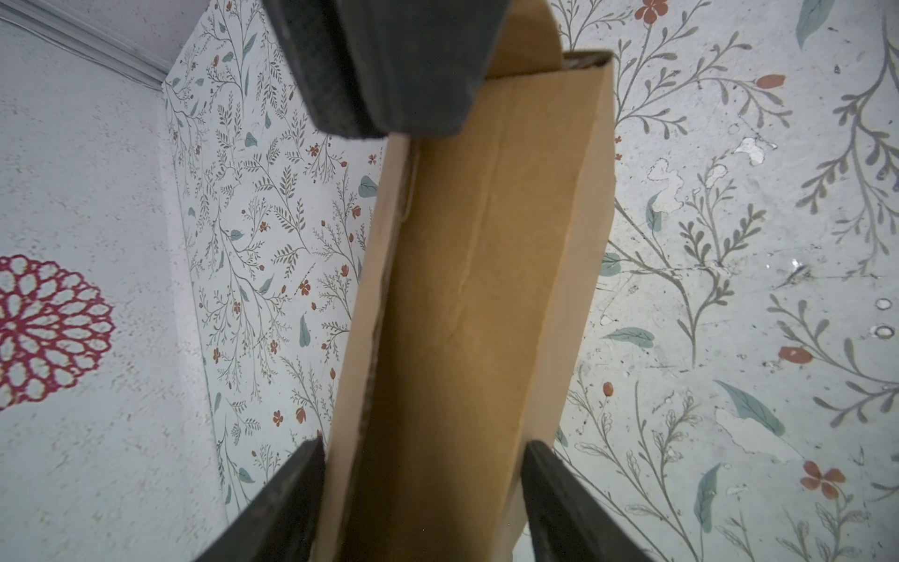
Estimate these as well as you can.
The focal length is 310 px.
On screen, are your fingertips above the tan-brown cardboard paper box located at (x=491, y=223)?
no

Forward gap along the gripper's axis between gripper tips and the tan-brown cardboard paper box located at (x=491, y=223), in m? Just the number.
0.011

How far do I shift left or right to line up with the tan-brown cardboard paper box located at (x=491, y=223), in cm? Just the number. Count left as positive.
-1.5

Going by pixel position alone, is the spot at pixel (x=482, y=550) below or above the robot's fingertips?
below

